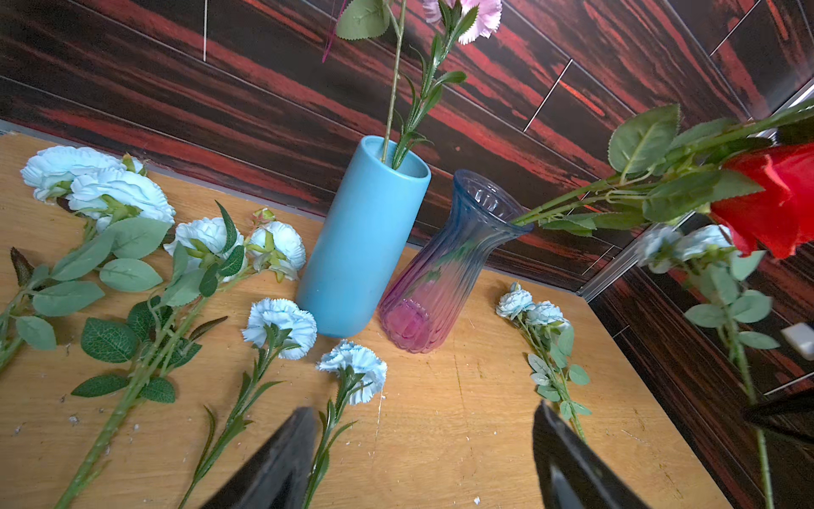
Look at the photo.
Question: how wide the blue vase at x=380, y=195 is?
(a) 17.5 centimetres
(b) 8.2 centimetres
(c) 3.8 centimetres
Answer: (b)

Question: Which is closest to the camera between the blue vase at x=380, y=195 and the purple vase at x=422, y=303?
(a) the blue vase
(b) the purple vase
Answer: (a)

